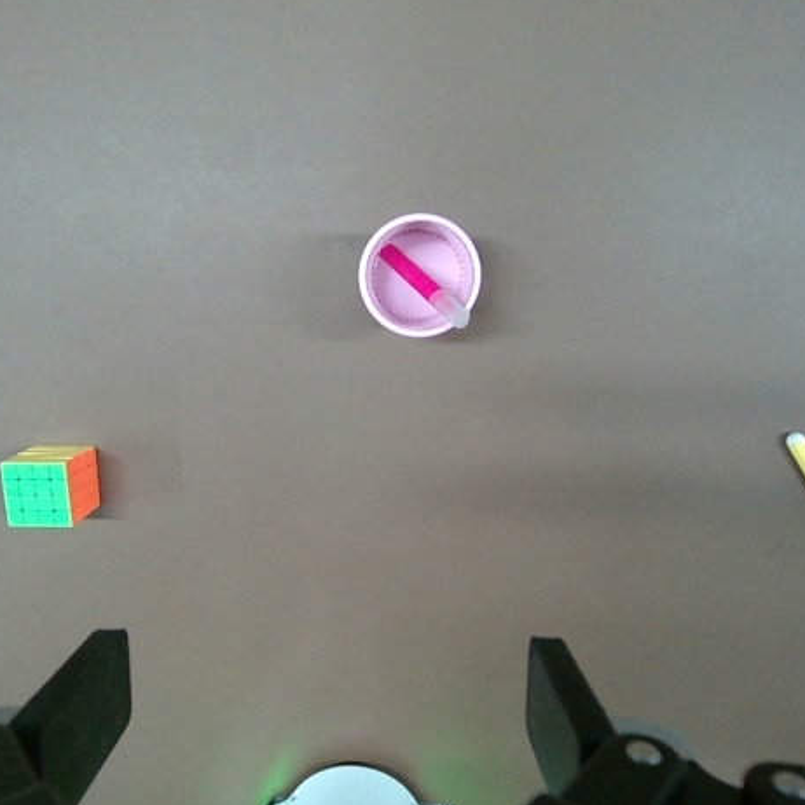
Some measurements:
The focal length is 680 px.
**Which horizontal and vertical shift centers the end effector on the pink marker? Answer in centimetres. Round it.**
5cm right, 13cm up.

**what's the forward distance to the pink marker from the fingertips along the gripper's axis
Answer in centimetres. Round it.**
37cm.

